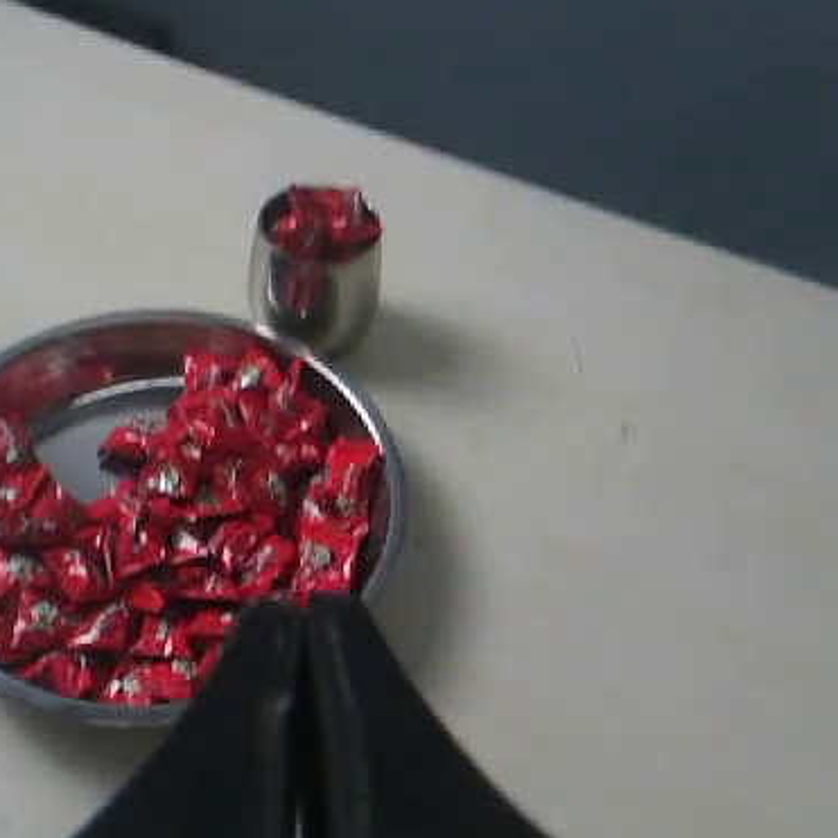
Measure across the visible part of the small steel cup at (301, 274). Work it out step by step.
Actual size ≈ 7.6 cm
Edges: (251, 251), (376, 309)
Size in pixels = √((376 − 251)² + (309 − 251)²) = 138 px
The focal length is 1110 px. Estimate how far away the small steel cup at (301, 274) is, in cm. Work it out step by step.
Depth = focal length × actual size ÷ size in pixels = 1110 × 7.6 ÷ 138 = 61.1 cm
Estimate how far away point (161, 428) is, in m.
0.57
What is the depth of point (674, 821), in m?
0.46
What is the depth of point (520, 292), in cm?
67.7
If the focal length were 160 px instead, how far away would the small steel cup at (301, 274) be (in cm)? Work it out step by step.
Depth = focal length × actual size ÷ size in pixels = 160 × 7.6 ÷ 138 = 8.8 cm
